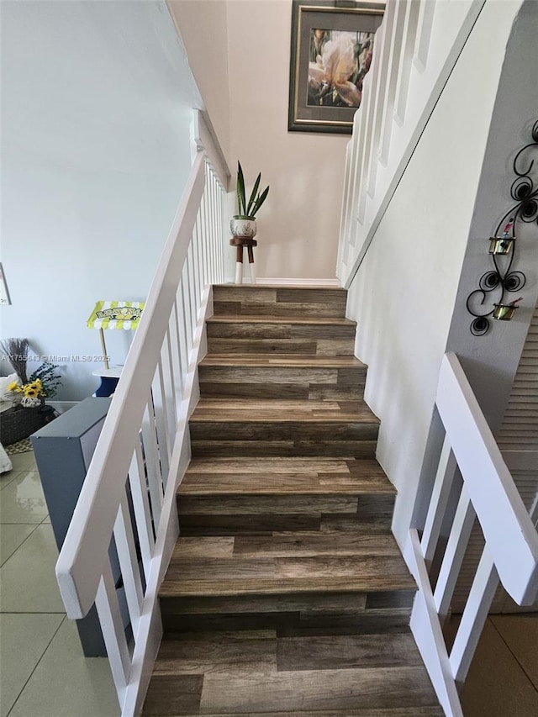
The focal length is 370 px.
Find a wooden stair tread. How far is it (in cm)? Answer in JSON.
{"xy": [302, 691], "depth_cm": 109.6}
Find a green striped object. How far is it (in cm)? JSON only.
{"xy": [116, 314], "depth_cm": 291.0}
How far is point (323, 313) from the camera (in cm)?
201.9
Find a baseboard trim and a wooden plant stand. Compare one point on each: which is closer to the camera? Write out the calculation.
Baseboard trim: pixel (297, 282), depth ≈ 281.2 cm
Wooden plant stand: pixel (239, 256), depth ≈ 236.9 cm
Depths: 236.9 < 281.2
Answer: wooden plant stand
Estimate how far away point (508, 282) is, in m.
1.032
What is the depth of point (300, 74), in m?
2.394
